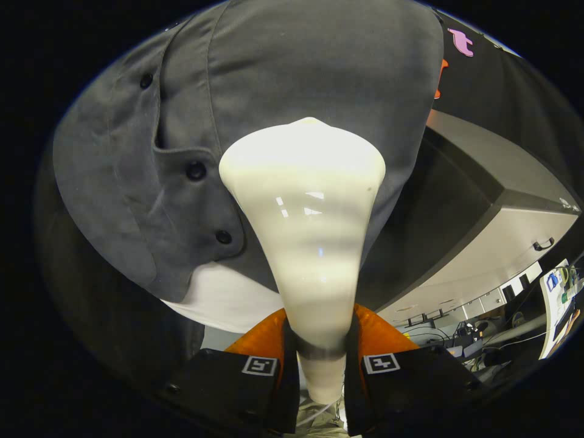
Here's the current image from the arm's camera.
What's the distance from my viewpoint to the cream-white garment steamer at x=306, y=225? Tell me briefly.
Along the camera's viewing axis, the cream-white garment steamer at x=306, y=225 is 0.107m out.
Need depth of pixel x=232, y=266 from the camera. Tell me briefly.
The camera sees pixel x=232, y=266 at a depth of 0.224m.
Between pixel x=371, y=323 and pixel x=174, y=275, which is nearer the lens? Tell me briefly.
Checking pixel x=174, y=275 against pixel x=371, y=323, the one with less depth is pixel x=371, y=323.
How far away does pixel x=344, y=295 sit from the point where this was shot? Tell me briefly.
Measured from the camera, pixel x=344, y=295 is 0.105m away.
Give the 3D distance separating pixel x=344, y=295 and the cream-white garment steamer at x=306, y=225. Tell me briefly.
Pixel x=344, y=295 and the cream-white garment steamer at x=306, y=225 are 0.052m apart.
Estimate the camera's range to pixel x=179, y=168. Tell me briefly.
Looking through the camera, pixel x=179, y=168 is about 0.137m away.
